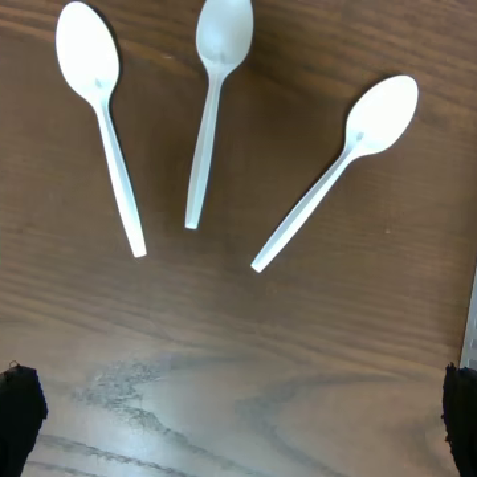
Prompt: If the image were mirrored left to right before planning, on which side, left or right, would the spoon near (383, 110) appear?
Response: Left.

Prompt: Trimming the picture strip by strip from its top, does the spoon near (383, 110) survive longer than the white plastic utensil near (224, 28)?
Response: Yes.

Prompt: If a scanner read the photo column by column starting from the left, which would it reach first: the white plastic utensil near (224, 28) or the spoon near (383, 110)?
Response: The white plastic utensil.

